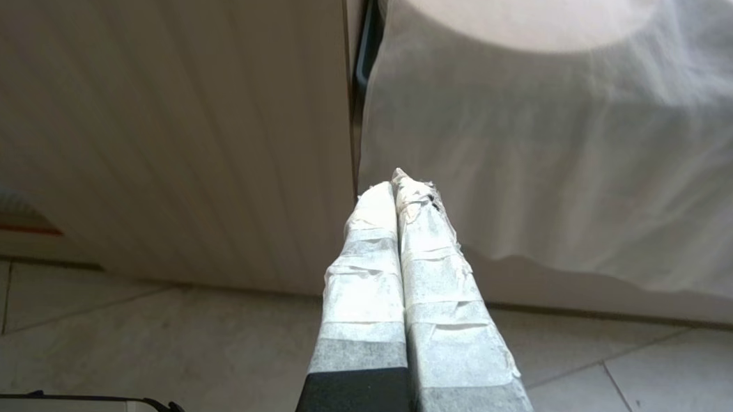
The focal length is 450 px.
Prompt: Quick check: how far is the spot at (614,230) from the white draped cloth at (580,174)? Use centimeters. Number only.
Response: 10.7

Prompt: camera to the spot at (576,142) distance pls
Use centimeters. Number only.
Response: 38.8

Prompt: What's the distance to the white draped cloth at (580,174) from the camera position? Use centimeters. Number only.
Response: 41.9

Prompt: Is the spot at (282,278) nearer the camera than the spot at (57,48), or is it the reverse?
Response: spot at (57,48)

